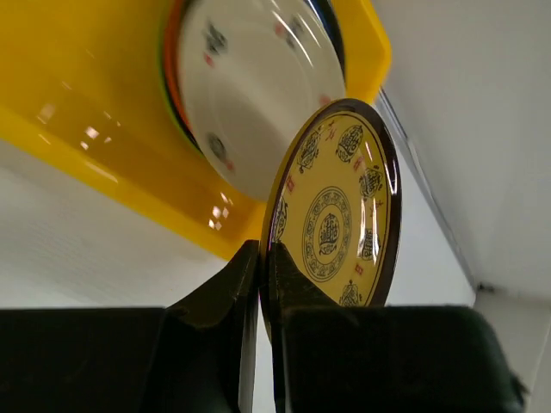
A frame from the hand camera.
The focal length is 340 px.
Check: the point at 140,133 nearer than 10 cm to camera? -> no
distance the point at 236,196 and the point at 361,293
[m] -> 0.133
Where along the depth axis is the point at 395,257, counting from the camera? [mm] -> 231
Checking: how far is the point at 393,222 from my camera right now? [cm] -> 22.9
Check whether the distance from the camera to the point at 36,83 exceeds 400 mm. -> no
